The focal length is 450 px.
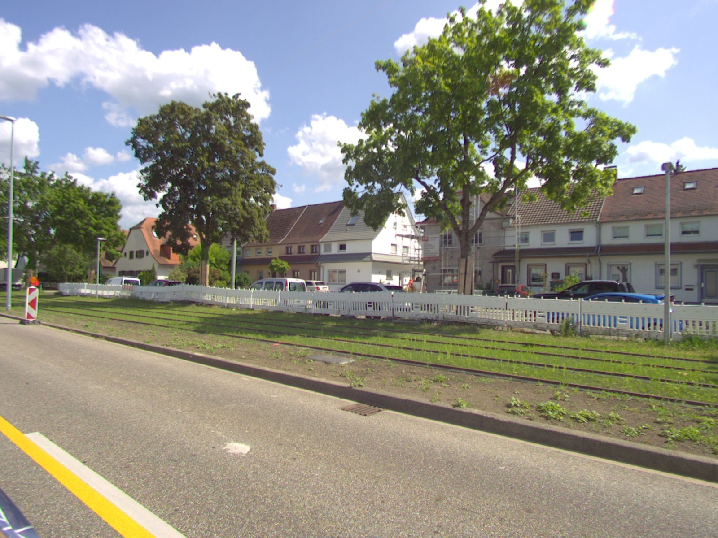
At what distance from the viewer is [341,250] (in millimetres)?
47410

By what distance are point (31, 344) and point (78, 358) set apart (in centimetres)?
249

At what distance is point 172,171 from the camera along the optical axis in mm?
25484

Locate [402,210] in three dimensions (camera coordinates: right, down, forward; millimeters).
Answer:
(1998, -2670, 20943)

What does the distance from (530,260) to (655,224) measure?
759 cm

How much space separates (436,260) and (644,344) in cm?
2410

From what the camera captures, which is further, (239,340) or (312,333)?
(312,333)

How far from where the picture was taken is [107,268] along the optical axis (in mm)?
68093

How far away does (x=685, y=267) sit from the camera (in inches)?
1052

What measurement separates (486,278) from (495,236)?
3.17 m

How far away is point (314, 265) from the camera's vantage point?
4452 cm

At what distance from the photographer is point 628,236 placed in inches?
1136

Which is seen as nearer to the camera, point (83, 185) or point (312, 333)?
point (312, 333)

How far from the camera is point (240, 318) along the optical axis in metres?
19.1

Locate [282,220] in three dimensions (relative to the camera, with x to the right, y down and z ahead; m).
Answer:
(-9.19, -5.62, 53.50)

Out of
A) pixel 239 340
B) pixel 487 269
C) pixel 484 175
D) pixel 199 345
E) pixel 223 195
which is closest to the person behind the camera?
pixel 199 345

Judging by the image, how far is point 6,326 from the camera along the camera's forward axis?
1384 cm

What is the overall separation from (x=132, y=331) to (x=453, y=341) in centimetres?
917

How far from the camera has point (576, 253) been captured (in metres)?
29.8

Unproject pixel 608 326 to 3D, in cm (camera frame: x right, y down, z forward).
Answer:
(735, 165, 1349)

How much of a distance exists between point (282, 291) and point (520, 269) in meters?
19.1

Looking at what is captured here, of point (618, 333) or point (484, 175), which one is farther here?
point (484, 175)

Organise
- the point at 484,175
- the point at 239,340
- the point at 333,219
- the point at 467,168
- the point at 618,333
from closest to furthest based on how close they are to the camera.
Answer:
the point at 239,340 → the point at 618,333 → the point at 467,168 → the point at 484,175 → the point at 333,219
